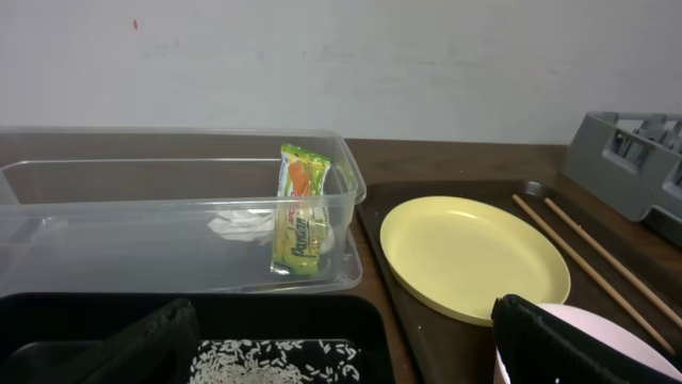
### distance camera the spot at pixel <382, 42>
It's roughly 54.5 cm from the lens.

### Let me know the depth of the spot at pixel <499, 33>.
Maybe 56.1 cm.

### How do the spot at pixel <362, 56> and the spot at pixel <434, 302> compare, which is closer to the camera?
Should be the spot at pixel <434, 302>.

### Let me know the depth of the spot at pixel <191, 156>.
About 34.9 cm.

